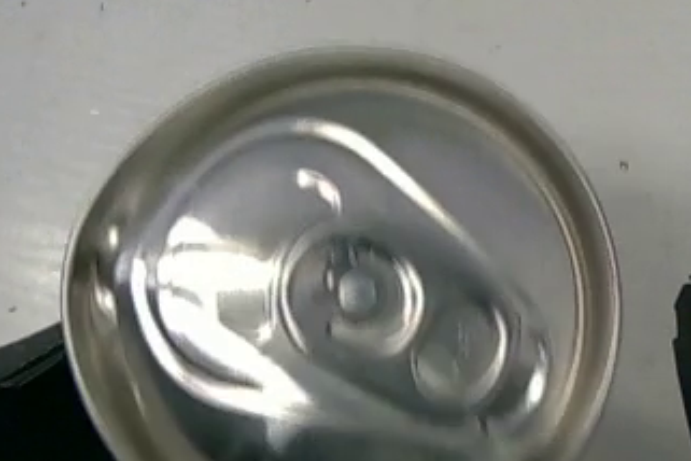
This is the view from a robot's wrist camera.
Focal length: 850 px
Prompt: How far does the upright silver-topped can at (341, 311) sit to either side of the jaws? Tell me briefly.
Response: It's 0.3 inches left.

